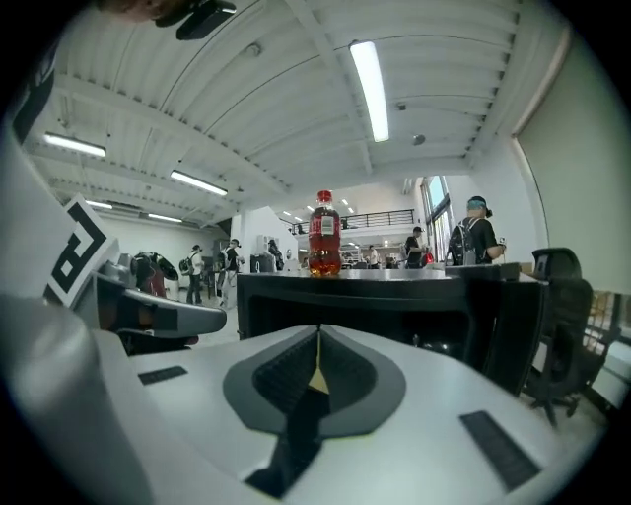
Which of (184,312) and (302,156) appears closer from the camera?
(184,312)

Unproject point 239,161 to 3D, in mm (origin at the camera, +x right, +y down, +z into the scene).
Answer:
(-1257, -1456, 2039)

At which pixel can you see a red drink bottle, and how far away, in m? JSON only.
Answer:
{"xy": [323, 235], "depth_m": 0.252}

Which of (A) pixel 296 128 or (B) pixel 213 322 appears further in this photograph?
(A) pixel 296 128

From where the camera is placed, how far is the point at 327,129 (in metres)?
1.63

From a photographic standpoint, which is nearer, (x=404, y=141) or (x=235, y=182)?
(x=404, y=141)

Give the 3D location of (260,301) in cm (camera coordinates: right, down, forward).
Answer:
(-10.0, 8.9, 25.0)

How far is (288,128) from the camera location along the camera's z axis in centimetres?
159.5

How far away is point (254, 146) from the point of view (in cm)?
185.1

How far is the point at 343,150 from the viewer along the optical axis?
78.91 inches

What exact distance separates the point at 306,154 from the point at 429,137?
1.86 m

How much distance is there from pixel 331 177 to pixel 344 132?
1035 millimetres

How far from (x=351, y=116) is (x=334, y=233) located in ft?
6.13

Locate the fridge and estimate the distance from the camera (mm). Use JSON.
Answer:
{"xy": [393, 301], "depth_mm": 139}

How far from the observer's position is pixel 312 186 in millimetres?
2882

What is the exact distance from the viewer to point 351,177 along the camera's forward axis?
2.51 meters

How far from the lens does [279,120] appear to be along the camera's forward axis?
146.0 centimetres

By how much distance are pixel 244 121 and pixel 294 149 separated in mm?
823

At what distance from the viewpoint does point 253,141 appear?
1757mm
